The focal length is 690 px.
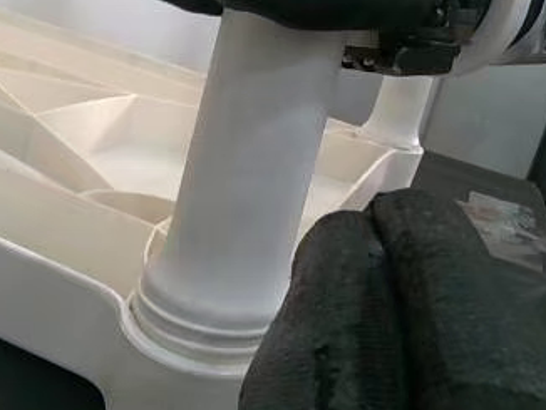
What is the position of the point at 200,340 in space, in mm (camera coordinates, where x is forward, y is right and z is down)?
(218, -22, 41)

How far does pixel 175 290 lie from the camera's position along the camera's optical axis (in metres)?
0.219

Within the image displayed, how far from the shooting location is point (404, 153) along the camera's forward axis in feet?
1.617

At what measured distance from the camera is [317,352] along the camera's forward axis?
2.68 inches

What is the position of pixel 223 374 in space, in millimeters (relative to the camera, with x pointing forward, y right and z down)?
(217, -15, 51)

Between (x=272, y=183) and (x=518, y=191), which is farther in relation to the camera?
(x=518, y=191)

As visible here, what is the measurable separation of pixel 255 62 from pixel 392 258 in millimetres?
125

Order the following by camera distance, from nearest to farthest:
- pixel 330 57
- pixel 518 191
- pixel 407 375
pixel 407 375 → pixel 330 57 → pixel 518 191

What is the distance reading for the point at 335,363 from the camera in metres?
0.066

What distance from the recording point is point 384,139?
0.504m

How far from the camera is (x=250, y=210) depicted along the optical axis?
210 millimetres

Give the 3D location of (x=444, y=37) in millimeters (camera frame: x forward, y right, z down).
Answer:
(211, 54, -53)

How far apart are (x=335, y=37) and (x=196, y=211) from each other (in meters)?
0.068

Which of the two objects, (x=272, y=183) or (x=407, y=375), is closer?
(x=407, y=375)

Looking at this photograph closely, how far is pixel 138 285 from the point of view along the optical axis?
22.9cm

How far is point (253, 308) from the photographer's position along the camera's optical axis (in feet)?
0.726

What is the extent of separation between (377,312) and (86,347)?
18.8 cm

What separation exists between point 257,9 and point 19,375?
157mm

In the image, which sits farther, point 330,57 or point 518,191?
point 518,191

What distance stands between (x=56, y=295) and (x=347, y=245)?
0.177 m

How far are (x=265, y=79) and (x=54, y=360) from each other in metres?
0.128

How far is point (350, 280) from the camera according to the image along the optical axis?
0.075 metres

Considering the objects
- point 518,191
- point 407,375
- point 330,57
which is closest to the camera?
point 407,375
